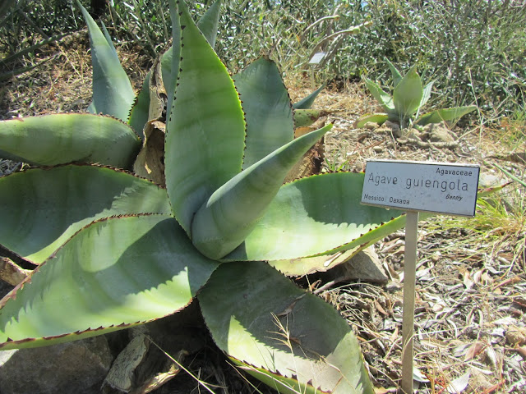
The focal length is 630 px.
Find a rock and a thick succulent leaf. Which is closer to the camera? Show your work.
Rock: at (357, 269), depth ≈ 108.5 cm
Thick succulent leaf: at (316, 220), depth ≈ 95.0 cm
Depths: 95.0 < 108.5
Closer to the camera: thick succulent leaf
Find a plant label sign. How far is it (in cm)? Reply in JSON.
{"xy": [422, 186], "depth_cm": 83.4}
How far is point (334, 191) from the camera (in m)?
0.955
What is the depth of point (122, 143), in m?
1.044
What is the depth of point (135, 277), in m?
0.844
